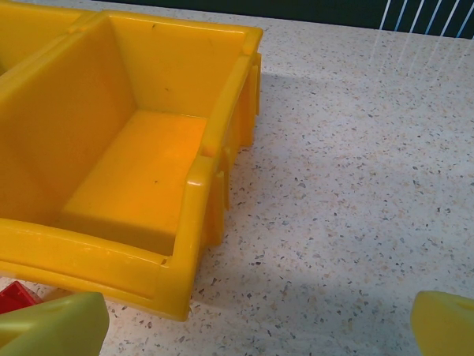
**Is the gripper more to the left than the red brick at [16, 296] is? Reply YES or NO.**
NO

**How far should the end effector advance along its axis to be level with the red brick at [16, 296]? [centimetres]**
approximately 4.1 centimetres

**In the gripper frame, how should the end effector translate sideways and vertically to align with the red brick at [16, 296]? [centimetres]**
11.6 centimetres left, 3.8 centimetres down

